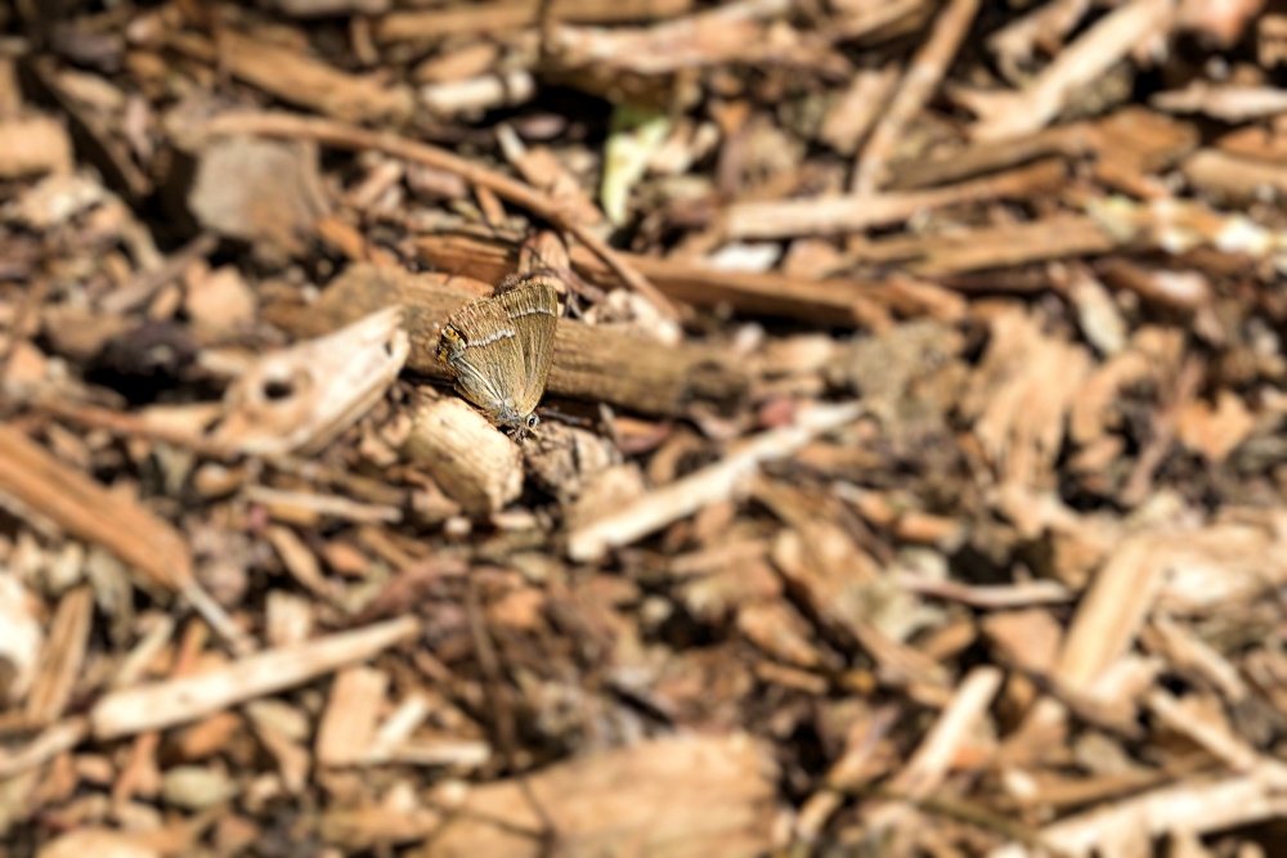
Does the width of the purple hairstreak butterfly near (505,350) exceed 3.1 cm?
No

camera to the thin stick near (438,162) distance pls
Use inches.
9.8 in

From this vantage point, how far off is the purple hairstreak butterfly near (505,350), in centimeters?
19.3 cm

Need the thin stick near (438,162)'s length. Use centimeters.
7.2 cm

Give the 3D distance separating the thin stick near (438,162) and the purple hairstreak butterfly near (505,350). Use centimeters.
6.4 cm

